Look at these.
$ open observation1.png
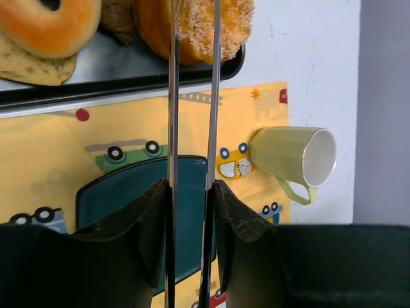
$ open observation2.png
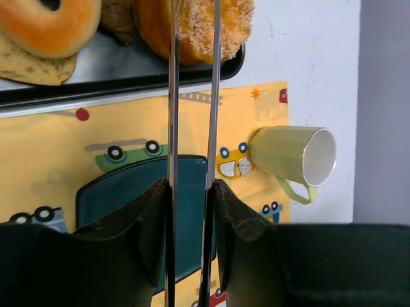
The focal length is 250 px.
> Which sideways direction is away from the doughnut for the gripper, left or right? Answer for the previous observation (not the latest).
right
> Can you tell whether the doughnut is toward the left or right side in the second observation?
left
